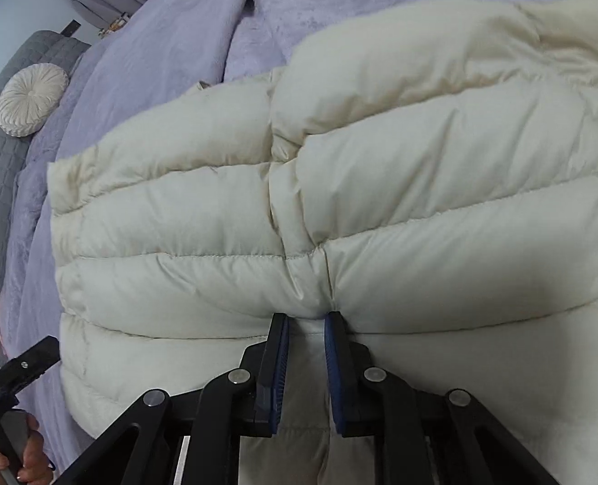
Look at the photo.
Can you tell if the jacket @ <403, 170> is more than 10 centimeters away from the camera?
Nope
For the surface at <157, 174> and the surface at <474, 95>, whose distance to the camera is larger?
The surface at <157, 174>
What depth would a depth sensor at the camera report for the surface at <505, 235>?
About 7.4 centimeters
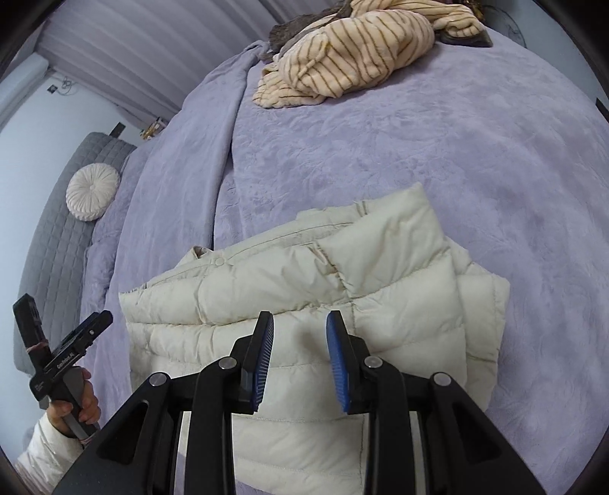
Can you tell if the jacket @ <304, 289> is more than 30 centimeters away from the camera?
Nope
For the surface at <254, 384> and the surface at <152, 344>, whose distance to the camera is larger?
The surface at <152, 344>
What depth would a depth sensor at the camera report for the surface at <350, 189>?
About 24.3 centimeters
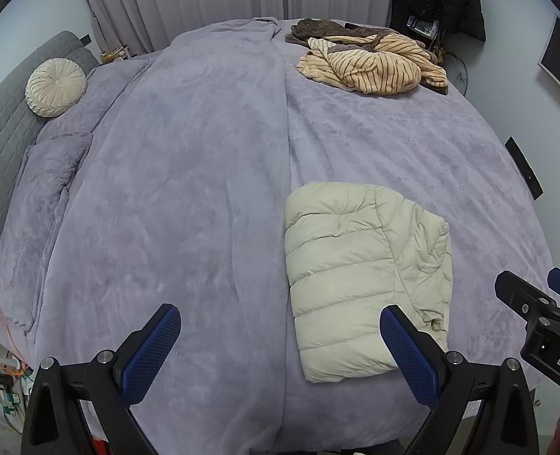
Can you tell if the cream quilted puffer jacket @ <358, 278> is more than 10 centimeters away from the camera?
Yep
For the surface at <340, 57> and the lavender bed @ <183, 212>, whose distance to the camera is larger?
The surface at <340, 57>
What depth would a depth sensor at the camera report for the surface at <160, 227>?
About 42.5 centimeters
